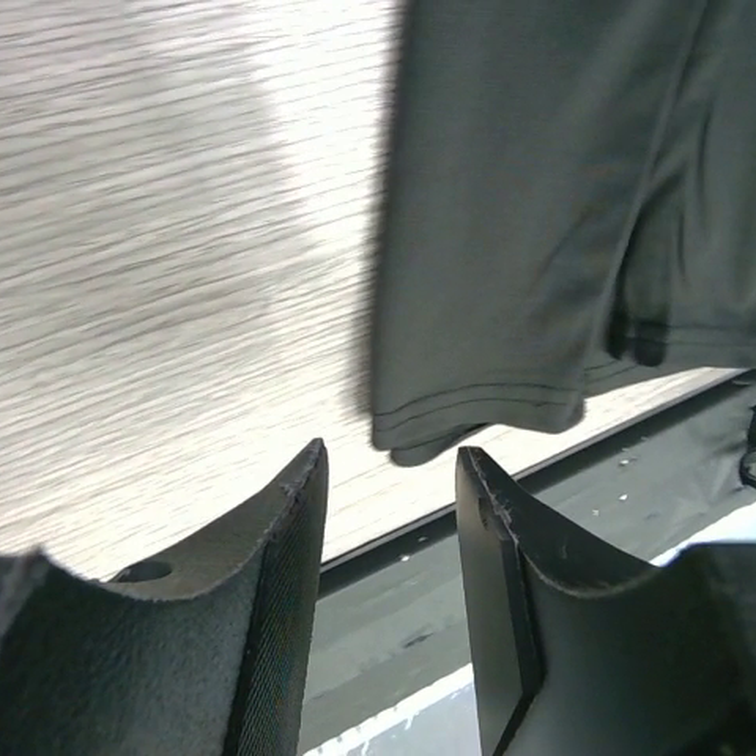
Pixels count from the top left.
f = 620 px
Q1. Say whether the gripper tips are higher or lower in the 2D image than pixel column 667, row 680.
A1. Higher.

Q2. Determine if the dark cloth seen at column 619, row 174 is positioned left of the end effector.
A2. Nope.

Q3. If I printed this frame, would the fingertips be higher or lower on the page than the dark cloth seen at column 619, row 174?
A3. Lower.

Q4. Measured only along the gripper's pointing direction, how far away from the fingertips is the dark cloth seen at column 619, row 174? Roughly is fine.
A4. 11 cm.

